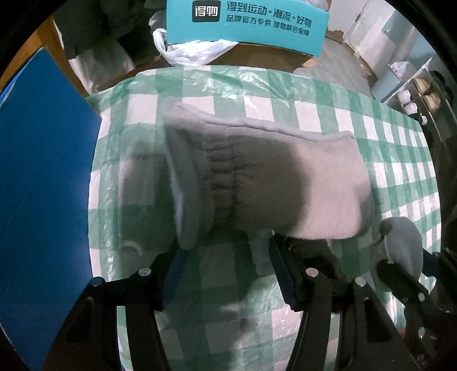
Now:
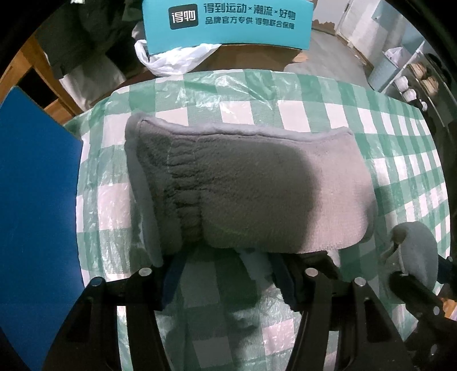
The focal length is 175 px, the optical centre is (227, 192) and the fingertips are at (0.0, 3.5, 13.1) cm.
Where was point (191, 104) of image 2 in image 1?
[218, 94]
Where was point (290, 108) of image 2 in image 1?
[306, 109]
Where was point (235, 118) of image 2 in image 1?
[257, 112]
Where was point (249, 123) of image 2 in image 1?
[270, 120]
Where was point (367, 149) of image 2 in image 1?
[369, 153]
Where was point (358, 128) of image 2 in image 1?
[362, 133]
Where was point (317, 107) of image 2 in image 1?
[328, 111]
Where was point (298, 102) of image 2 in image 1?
[312, 104]
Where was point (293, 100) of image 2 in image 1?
[308, 102]
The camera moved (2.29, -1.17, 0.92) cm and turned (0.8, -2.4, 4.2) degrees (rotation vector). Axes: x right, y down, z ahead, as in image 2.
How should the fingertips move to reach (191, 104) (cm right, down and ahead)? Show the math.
Same point in image 1: (218, 94)
Lens distortion: significant, but it mostly cancels in the depth
With the camera's turn undone = (218, 94) rotated by (-0.8, 2.4, -4.2) degrees = (218, 98)
Disparity in x = 218 − 191 = 27 px
Pixels from centre = 218 − 227 = -9 px
Depth = (focal length × move right − pixels from centre × move ahead) ÷ disparity = (175 × 2.29 − (-9) × 0.92) ÷ 27 = (400.75 − (-8.28)) ÷ 27 = 409.03 ÷ 27 = 15.1 cm
Right of the camera ≈ -3.4 cm
Down from the camera ≈ -8.5 cm
Offset = (right, down, depth) − fingertips = (-3.4, -8.5, 15.1) − (0.0, 3.5, 13.1) = (-3.4, -12.0, 2.0) cm
Is that point where the fingertips would close? no
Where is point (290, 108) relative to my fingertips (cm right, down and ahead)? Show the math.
Same point in image 1: (306, 109)
Lens distortion: too large to triangulate
Estimated depth ≈ 15.2 cm
Right of the camera ≈ 6.3 cm
Down from the camera ≈ -8.4 cm
Offset = (right, down, depth) − fingertips = (6.3, -8.4, 15.2) − (0.0, 3.5, 13.1) = (6.3, -11.9, 2.1) cm
Is that point where the fingertips would close? no
